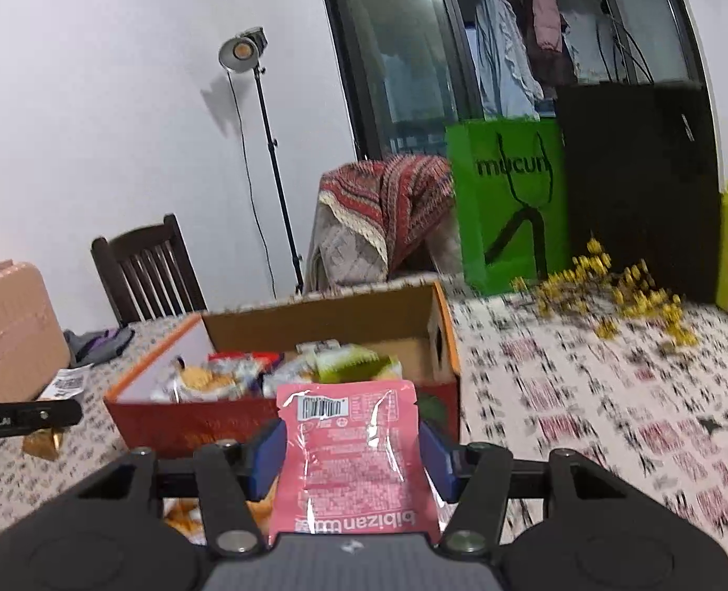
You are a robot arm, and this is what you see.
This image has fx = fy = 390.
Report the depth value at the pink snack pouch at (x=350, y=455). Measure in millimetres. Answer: 135 millimetres
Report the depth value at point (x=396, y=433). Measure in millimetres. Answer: 142 millimetres
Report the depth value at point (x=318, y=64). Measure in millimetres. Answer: 1726 millimetres
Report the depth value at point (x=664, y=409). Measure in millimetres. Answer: 259 millimetres
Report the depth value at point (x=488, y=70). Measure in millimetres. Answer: 2244 millimetres
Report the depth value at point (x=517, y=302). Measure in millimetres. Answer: 543 millimetres
